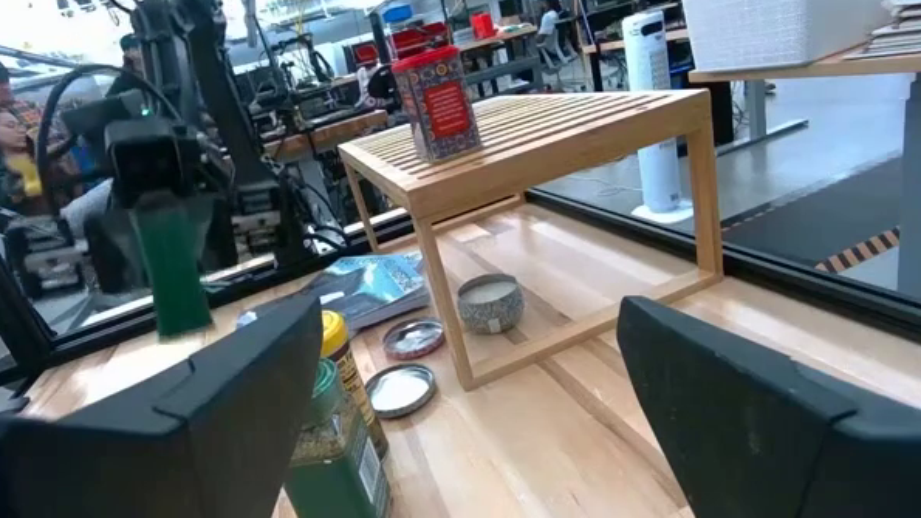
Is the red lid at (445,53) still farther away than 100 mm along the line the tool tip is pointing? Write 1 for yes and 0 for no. 1
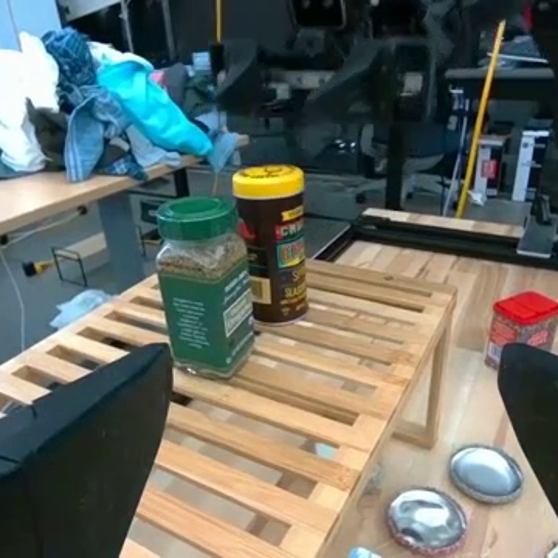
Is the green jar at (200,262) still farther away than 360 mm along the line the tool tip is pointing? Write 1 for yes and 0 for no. 0
